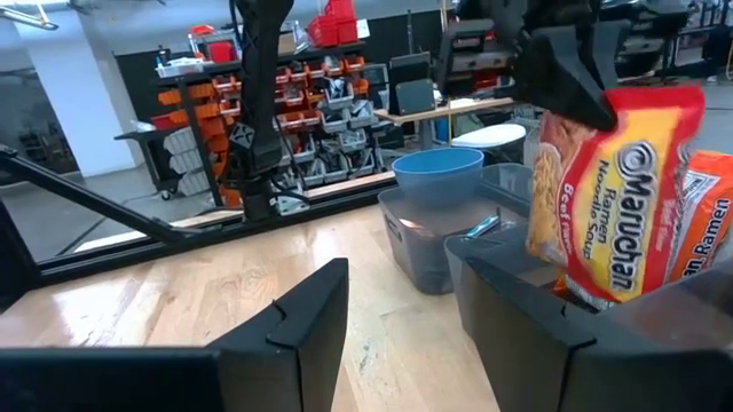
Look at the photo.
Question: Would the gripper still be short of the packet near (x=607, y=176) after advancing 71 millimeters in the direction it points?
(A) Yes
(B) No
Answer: A

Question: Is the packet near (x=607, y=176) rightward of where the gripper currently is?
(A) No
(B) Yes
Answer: B

